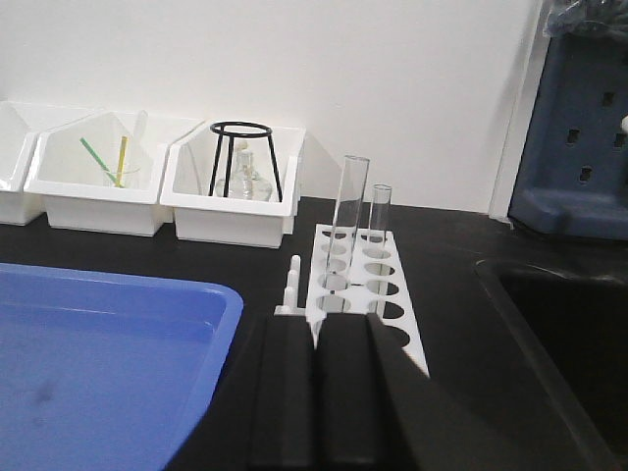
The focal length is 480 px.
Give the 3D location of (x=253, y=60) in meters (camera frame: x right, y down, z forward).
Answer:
(-0.087, -0.243, 0.733)

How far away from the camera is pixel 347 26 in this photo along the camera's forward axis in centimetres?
70.9

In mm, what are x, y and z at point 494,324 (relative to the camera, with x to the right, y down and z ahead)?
(184, 105, 488)

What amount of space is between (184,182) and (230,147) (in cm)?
7.3

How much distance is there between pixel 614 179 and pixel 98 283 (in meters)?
0.735

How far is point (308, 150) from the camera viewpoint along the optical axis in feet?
2.556

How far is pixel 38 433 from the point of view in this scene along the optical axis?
1.037 ft

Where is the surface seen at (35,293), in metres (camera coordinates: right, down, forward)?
(-0.250, 0.067, 0.442)

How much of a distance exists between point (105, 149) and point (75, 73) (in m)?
0.134

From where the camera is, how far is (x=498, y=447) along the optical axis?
0.067 m

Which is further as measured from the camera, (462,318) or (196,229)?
(196,229)

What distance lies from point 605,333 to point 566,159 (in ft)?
0.861

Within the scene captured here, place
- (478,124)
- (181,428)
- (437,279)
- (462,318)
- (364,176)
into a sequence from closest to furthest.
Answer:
(181,428), (364,176), (462,318), (437,279), (478,124)

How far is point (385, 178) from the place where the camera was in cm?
79.1

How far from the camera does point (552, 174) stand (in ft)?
2.446

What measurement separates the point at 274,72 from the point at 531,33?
1.239ft

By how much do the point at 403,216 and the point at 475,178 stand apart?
13.9 centimetres

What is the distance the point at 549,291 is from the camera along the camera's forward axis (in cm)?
61.0

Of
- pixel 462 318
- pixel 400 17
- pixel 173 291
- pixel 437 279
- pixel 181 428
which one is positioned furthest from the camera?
pixel 400 17

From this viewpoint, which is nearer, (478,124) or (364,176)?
(364,176)

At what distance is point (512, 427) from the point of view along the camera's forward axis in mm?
358

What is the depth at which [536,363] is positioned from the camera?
432 millimetres

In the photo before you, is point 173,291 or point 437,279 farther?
point 437,279
